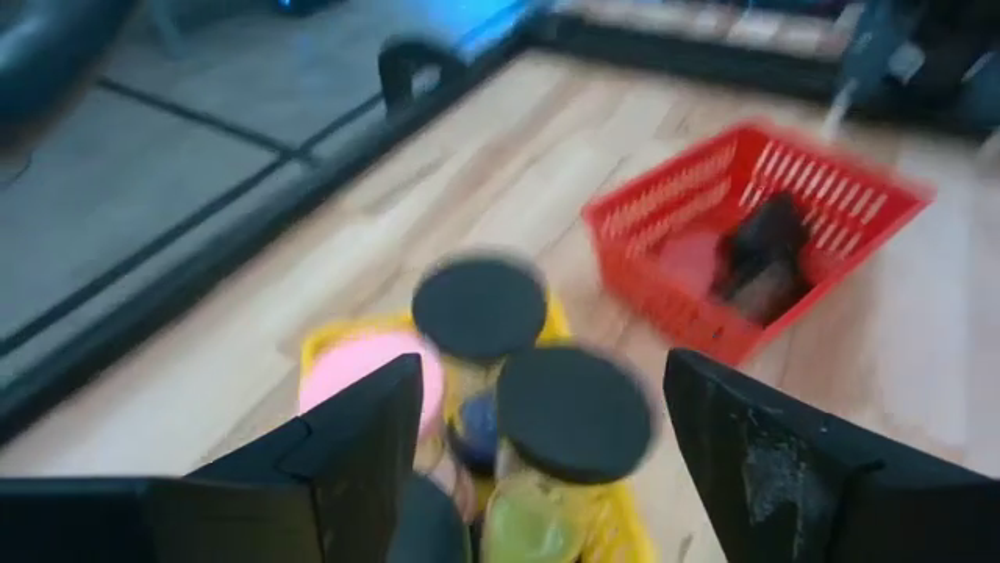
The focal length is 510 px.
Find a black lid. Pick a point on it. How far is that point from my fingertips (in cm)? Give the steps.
Where the fingertips would meet: pixel (550, 375), depth: about 11.0 cm
Black lid: pixel (574, 416), depth: about 13.5 cm
Forward = object depth - fingertip depth = 13.5 - 11.0 = 2.5 cm
Right of the fingertips: about 0.9 cm
Down from the fingertips: about 1.6 cm
Total distance = sqrt(forward^2 + right^2 + down^2) = sqrt(2.5^2 + 0.9^2 + 1.6^2) = 3.1 cm
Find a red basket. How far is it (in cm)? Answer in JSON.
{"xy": [699, 193], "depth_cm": 32.8}
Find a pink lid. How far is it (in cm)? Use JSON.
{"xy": [366, 351], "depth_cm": 15.7}
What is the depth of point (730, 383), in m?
0.086
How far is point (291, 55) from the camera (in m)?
2.784
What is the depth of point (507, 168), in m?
0.401
